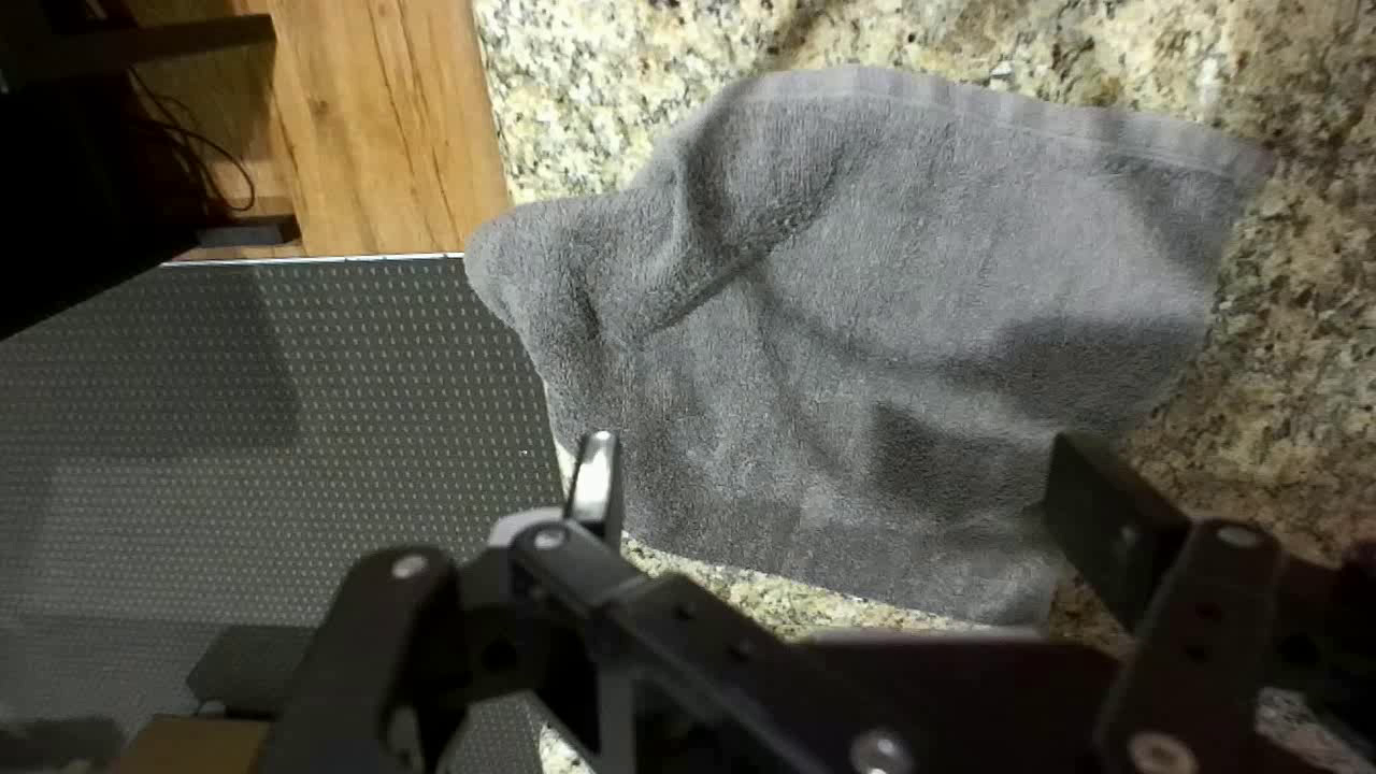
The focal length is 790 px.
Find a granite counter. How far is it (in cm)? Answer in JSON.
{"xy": [1290, 355], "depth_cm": 40.6}
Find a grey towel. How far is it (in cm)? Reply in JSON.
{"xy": [892, 270], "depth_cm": 37.2}
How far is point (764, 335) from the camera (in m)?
0.40
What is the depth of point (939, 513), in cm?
44.9
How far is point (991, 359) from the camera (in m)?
0.39
